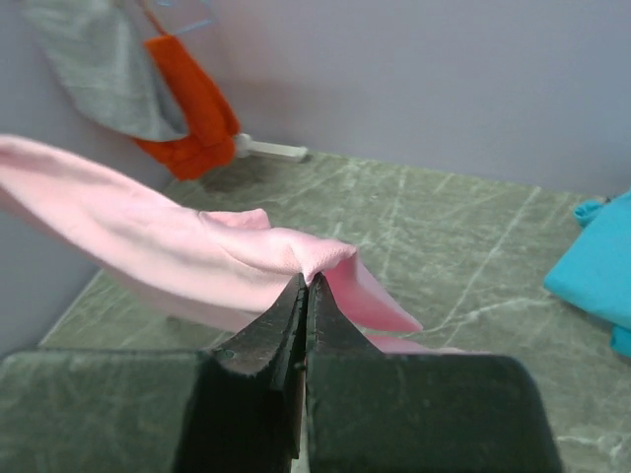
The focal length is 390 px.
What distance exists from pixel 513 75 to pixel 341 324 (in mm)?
586

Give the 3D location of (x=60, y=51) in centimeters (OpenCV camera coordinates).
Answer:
(-44.0, -30.6, 64.2)

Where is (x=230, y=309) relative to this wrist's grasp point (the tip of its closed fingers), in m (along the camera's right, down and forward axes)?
(-0.035, 0.014, 0.020)

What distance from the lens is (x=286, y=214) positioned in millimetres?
788

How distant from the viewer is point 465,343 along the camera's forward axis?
55.3 cm

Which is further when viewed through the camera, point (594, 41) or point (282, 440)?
point (594, 41)

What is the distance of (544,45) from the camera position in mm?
501

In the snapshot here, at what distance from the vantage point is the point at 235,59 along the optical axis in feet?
2.581

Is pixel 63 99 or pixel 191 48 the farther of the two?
pixel 191 48

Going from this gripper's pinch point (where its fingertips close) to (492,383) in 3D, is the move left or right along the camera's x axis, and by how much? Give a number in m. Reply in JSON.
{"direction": "right", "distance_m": 0.019}

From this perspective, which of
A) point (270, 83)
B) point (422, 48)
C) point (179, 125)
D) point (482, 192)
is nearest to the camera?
point (422, 48)

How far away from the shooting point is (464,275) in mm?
612

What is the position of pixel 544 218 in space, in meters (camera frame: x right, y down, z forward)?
(0.364, -0.027, 0.634)

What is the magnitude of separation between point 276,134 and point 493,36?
517 millimetres

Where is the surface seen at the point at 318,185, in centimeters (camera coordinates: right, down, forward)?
(-1.0, -10.2, 81.0)

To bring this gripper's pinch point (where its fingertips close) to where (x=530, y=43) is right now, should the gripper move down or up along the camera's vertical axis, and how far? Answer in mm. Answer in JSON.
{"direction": "up", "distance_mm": 270}

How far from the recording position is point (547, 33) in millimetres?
489

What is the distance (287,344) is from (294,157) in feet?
2.626

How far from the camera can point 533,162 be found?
0.645m

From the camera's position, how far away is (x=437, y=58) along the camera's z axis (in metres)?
0.585

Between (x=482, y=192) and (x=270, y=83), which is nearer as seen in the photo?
(x=482, y=192)

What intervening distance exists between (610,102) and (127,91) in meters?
0.720

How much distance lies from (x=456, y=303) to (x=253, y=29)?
593mm

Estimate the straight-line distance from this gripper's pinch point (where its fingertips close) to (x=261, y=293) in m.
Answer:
0.024

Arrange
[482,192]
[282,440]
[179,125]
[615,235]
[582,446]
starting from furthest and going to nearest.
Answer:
[482,192] → [179,125] → [615,235] → [582,446] → [282,440]

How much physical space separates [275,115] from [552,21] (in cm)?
55.0

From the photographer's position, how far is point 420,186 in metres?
0.739
